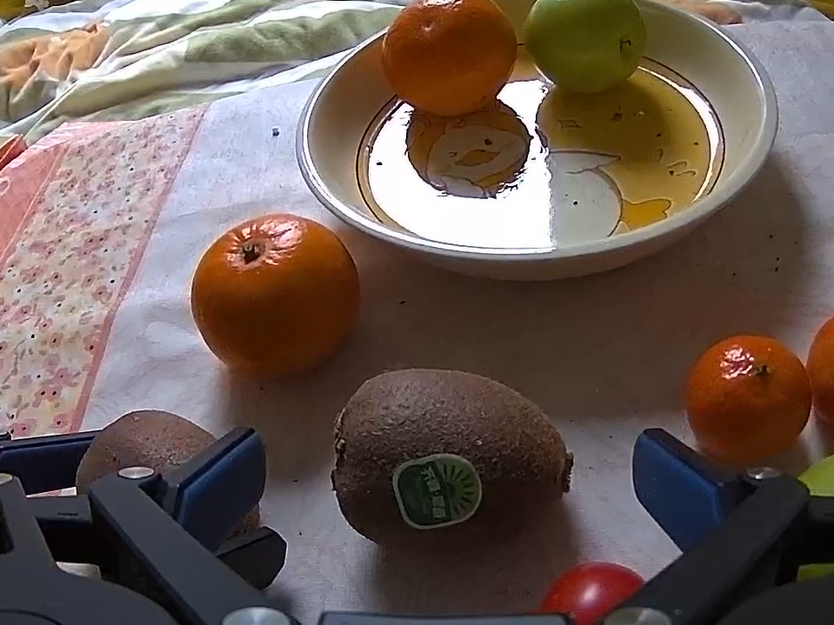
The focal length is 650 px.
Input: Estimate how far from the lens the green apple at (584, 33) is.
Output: approx. 0.264 meters
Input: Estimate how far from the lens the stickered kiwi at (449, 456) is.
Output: approx. 0.153 meters
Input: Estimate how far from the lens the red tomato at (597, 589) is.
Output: approx. 0.139 meters
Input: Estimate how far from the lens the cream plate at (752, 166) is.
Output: approx. 0.204 meters
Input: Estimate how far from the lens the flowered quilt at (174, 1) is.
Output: approx. 0.948 meters
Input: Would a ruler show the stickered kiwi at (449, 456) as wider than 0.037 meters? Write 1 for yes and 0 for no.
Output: 1
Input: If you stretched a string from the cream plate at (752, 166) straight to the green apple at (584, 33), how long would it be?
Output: approx. 0.102 meters
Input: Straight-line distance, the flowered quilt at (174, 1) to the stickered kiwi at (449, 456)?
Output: approx. 1.048 meters
